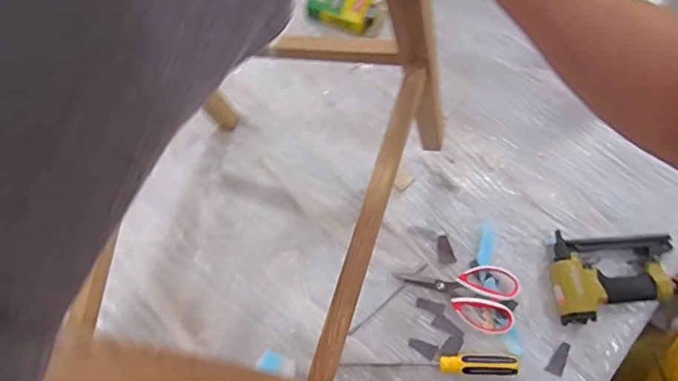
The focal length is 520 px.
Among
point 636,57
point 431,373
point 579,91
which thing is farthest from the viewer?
point 431,373

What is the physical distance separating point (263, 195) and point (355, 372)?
0.313 metres

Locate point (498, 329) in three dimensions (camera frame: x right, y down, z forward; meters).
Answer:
(0.242, 0.211, 0.781)

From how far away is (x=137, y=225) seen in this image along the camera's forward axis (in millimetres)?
810

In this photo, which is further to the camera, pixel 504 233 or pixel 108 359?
pixel 504 233

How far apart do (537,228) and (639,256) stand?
158mm

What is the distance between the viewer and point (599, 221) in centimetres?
84.4

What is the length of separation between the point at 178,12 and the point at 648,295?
33.10 inches

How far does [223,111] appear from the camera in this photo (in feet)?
2.798

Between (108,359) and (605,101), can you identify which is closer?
(108,359)

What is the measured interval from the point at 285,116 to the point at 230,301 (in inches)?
12.92

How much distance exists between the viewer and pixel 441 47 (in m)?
0.947

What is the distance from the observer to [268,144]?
2.894 ft

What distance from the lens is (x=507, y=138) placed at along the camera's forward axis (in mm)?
887

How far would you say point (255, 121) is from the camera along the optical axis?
0.893m

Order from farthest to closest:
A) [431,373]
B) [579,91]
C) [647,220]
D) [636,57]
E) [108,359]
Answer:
[647,220] → [431,373] → [579,91] → [636,57] → [108,359]

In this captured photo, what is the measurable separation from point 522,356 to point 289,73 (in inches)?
23.81

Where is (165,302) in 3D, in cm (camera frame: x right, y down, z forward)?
(-26.3, 17.0, 77.9)

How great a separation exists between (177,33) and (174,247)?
711 millimetres

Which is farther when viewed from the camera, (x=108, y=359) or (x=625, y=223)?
(x=625, y=223)

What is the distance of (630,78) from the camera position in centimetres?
33.6

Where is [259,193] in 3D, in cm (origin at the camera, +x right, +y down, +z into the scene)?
(-13.0, 0.5, 84.9)

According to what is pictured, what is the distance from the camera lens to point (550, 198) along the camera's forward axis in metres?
0.853
